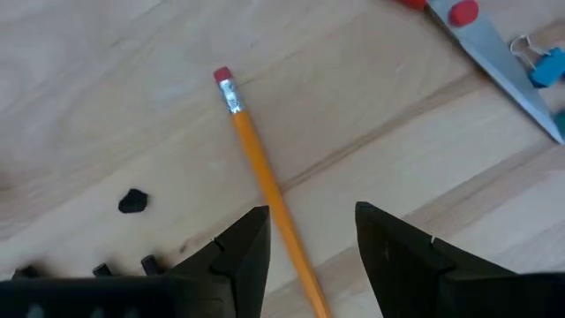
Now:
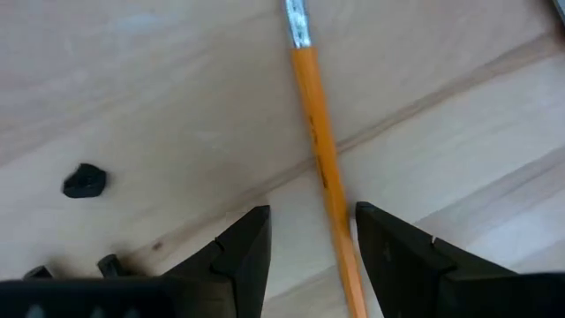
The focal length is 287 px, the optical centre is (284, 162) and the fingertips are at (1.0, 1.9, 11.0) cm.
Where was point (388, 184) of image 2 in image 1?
[359, 195]
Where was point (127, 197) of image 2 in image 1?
[161, 211]
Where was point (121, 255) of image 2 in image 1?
[158, 255]
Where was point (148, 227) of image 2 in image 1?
[177, 233]
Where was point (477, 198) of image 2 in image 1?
[438, 204]
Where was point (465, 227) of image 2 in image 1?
[439, 228]
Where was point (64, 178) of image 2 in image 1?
[119, 200]
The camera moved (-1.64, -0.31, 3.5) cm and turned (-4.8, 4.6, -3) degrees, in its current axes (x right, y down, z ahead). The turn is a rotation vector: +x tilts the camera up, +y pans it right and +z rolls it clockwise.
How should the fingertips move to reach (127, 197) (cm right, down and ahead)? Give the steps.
Match in image 1: (161, 211)
Lens distortion: small
Corrected for the turn = (161, 211) rotated by (4.8, -4.6, 3) degrees = (132, 181)
Disparity in y = 181 - 197 = -16 px
Pixels from centre = 181 - 162 = 19 px
Depth = (focal length · move down - pixels from centre · move ahead) / disparity = (287 · (-0.31) - 19 · 3.5) / (-16) = (-88.97 - 66.5) / (-16) = -155.47 / (-16) = 9.7 cm
Right of the camera = (x - centre x) · depth / focal length = (127 - 284) · 9.7 / 287 = -5.3 cm
Down from the camera = (y - centre y) · depth / focal length = (197 - 162) · 9.7 / 287 = 1.2 cm
Offset = (right, down, depth) - fingertips = (-5.3, 1.2, 9.7) - (1.0, 1.9, 11.0) = (-6.3, -0.7, -1.3) cm
Between the fingers? no
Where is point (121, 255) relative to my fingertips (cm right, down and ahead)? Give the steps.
Match in image 1: (158, 255)
Lens distortion: small
Corrected for the turn = (158, 255) rotated by (4.8, -4.6, 3) degrees = (129, 225)
Disparity in y = 225 - 255 = -30 px
Pixels from centre = 225 - 162 = 63 px
Depth = (focal length · move down - pixels from centre · move ahead) / disparity = (287 · (-0.31) - 63 · 3.5) / (-30) = (-88.97 - 220.5) / (-30) = -309.47 / (-30) = 10.3 cm
Right of the camera = (x - centre x) · depth / focal length = (121 - 284) · 10.3 / 287 = -5.8 cm
Down from the camera = (y - centre y) · depth / focal length = (255 - 162) · 10.3 / 287 = 3.3 cm
Offset = (right, down, depth) - fingertips = (-5.8, 3.3, 10.3) - (1.0, 1.9, 11.0) = (-6.8, 1.4, -0.7) cm
Between the fingers? no
